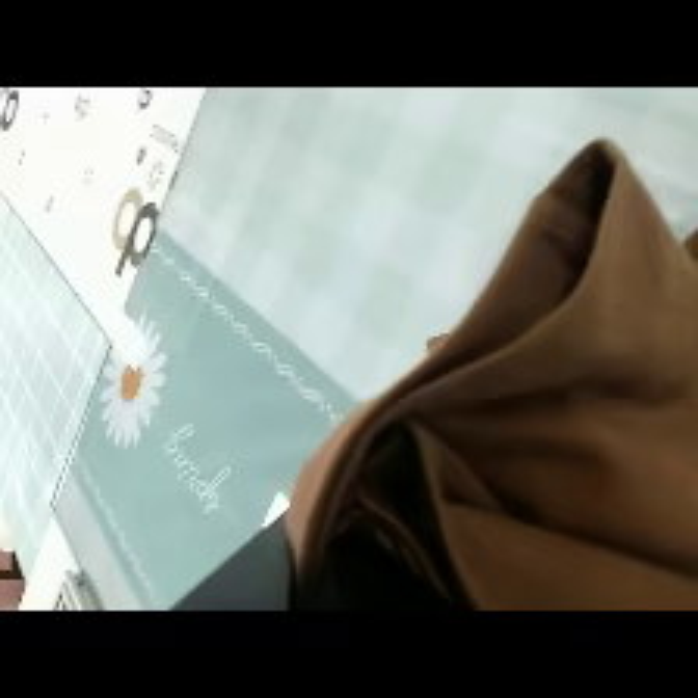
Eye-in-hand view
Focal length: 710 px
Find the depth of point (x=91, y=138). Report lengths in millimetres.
about 812 mm
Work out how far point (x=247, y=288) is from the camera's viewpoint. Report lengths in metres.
about 0.537 m
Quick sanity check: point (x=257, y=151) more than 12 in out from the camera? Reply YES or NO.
YES
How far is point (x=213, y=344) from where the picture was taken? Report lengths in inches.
about 22.3 in
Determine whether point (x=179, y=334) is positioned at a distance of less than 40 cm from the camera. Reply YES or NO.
NO
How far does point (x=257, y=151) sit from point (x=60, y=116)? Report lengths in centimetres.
about 46.9 cm
